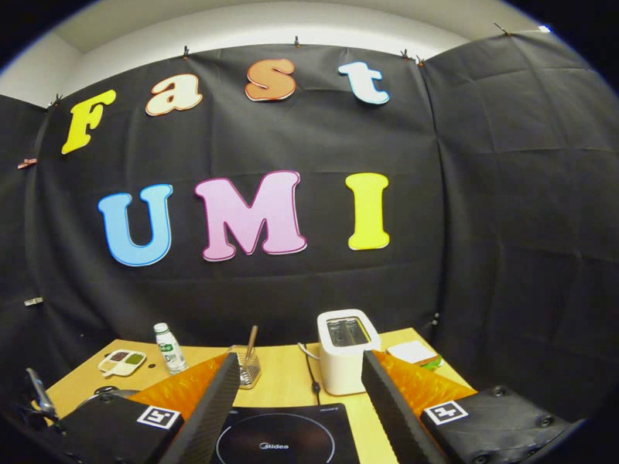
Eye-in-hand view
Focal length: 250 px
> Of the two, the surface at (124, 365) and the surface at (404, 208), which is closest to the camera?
The surface at (124, 365)
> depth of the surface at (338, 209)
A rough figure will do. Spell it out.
Ninety-two centimetres
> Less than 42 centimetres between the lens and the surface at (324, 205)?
No
